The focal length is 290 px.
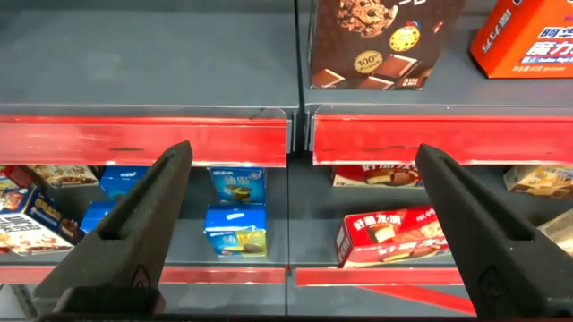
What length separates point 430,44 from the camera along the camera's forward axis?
0.204 m

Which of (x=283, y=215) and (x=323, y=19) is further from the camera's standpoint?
(x=283, y=215)

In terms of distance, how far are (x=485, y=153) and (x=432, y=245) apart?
1.029ft

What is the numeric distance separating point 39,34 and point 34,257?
0.464 m

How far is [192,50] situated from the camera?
27.6 centimetres

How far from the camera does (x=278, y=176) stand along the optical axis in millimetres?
662

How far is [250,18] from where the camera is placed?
12.34 inches

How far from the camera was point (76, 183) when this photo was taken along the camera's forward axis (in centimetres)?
61.4

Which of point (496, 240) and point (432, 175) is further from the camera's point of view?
point (432, 175)

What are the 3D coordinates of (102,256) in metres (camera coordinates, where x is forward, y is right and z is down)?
(0.070, -0.044, 0.023)

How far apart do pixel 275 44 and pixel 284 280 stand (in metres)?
0.444

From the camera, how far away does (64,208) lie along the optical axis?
1.924 feet

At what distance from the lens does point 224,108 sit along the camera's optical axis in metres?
0.237

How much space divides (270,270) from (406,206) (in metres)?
0.312

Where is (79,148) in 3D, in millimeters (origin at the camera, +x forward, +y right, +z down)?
(236, -167, -10)

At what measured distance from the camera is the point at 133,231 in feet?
0.256

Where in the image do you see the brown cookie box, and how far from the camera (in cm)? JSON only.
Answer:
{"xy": [385, 40], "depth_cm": 20.3}

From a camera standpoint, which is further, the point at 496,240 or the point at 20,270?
the point at 20,270
